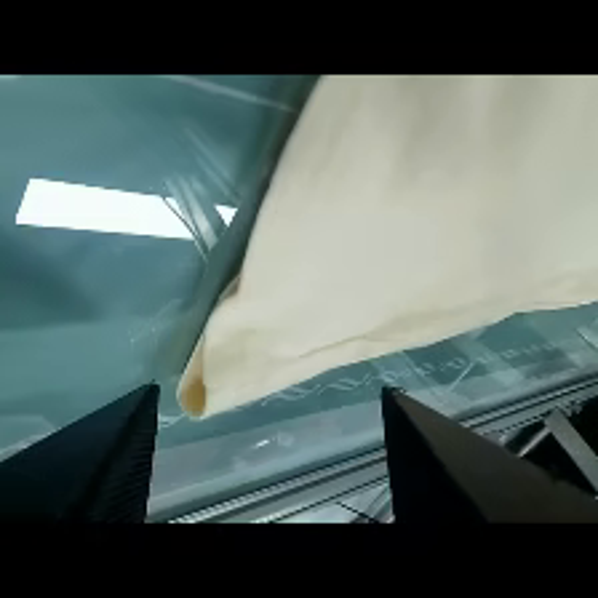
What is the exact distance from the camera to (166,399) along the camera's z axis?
22.6cm

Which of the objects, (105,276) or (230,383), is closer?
(105,276)

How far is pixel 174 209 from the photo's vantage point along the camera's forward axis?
163mm

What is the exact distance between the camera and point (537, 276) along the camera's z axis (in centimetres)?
35.0

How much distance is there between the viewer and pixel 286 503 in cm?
38.5

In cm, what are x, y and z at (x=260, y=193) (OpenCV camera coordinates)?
(-0.5, -3.2, 17.7)

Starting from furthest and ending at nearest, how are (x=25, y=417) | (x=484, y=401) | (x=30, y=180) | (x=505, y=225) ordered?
(x=484, y=401)
(x=505, y=225)
(x=25, y=417)
(x=30, y=180)

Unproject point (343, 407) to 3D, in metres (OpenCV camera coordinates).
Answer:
(0.033, 0.050, 0.326)

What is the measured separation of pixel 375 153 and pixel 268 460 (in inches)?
7.17

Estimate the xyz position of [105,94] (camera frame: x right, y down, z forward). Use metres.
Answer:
(-0.035, -0.043, 0.130)

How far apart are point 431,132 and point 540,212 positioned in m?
0.114

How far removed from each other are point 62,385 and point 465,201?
0.157m

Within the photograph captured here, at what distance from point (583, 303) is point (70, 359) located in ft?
1.165

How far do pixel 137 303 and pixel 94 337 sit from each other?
1.6cm

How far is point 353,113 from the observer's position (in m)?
0.172

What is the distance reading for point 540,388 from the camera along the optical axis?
558mm

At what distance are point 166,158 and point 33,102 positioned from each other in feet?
0.114

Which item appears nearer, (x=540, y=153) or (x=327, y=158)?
(x=327, y=158)

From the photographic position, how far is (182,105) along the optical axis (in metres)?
0.142

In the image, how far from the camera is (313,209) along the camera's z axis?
193mm

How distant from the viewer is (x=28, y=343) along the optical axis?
0.552 ft

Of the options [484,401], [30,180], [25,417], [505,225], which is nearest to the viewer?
[30,180]
